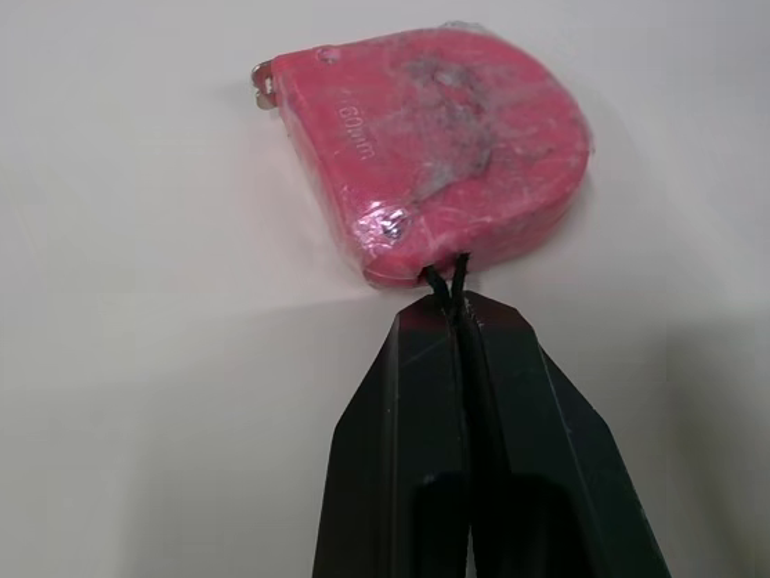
Give your best guess for how wide the pink plastic tape measure is. Measure in m. Answer: 0.055 m.
